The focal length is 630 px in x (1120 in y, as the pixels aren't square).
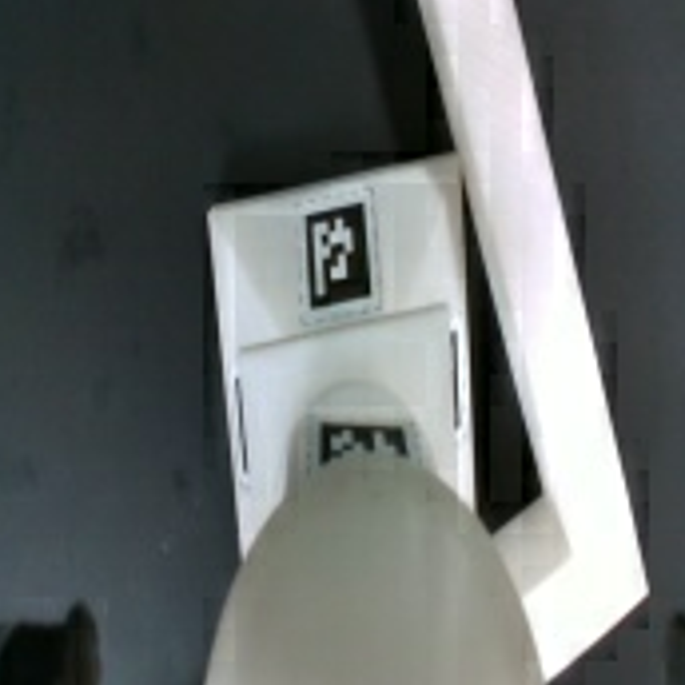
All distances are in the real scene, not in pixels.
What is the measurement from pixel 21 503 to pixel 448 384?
0.164 metres

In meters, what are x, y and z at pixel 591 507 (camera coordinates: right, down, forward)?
(0.080, 0.030, 0.205)

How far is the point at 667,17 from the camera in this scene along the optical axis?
21.4cm

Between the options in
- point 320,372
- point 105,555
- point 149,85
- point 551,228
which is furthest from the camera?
point 105,555

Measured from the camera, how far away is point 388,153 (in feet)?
0.715

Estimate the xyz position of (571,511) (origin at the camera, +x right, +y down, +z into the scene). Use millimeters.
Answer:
(74, 31, 204)

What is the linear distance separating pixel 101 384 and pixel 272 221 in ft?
0.241

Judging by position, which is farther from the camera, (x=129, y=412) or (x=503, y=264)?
(x=129, y=412)

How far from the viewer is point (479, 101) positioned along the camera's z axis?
18.5 centimetres

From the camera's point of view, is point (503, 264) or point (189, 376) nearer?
point (503, 264)

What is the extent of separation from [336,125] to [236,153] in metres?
0.035

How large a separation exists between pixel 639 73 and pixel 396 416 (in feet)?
0.413

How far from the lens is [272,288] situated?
0.206 m

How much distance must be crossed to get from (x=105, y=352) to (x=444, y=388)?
128 millimetres

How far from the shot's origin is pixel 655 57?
0.216 metres

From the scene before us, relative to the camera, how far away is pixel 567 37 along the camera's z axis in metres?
0.214

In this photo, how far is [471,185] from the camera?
0.201 metres

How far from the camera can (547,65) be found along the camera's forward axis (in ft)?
0.707

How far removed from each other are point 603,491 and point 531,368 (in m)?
0.034

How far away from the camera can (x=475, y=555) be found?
0.104 m

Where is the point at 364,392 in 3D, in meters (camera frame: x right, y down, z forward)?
(0.006, 0.007, 0.158)

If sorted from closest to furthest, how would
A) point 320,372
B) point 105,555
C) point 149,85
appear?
point 320,372
point 149,85
point 105,555
